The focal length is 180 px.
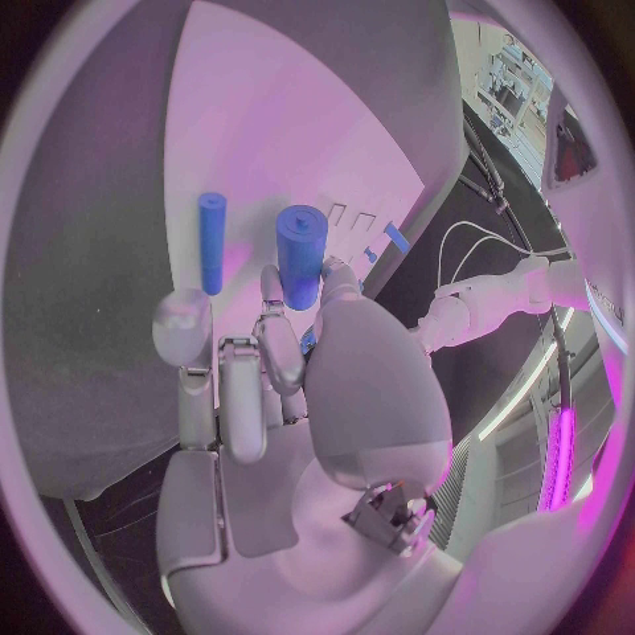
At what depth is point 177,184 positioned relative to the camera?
0.061 metres

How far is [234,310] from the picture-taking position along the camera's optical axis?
156mm

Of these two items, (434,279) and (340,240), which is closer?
(340,240)

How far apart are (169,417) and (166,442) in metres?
0.104

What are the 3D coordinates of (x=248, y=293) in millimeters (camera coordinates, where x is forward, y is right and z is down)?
(154, -57, -17)

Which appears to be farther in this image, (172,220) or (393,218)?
(393,218)

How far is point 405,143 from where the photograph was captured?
14.9cm

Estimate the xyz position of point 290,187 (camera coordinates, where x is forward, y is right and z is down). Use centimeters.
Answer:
(10.8, -1.4, -7.0)

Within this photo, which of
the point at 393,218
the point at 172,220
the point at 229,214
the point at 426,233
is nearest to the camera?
the point at 172,220

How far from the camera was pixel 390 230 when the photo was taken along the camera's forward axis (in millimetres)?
248

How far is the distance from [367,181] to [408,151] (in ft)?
0.263

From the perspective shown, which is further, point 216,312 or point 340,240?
point 340,240

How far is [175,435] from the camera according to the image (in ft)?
0.843

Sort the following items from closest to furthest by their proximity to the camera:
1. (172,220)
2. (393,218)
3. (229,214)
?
(172,220) < (229,214) < (393,218)

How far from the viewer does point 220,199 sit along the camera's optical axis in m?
0.075

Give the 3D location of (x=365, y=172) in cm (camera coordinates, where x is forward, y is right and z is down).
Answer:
(14.5, 5.2, -11.0)

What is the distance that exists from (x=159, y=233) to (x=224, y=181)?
0.135ft

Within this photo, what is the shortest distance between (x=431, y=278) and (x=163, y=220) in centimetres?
82.9

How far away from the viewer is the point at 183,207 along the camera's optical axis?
7.0 centimetres

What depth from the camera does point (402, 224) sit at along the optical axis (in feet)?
1.108

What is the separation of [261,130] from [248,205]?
3.7cm

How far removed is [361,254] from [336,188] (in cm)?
14.7

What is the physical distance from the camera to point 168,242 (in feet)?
0.250
